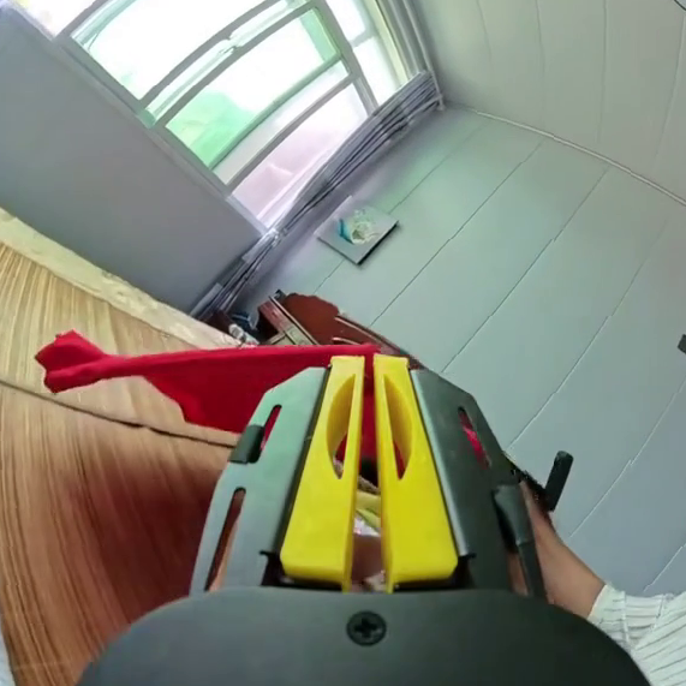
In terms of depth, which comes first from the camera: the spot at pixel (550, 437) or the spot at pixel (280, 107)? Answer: spot at pixel (550, 437)
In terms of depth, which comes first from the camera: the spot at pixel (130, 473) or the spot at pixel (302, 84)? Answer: spot at pixel (130, 473)
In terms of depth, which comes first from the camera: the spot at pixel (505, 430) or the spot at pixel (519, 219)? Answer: spot at pixel (505, 430)
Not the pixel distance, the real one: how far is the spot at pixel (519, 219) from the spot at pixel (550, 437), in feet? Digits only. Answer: 4.6
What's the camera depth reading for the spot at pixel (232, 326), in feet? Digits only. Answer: 6.9
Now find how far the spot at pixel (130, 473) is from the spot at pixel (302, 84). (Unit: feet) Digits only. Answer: 8.4
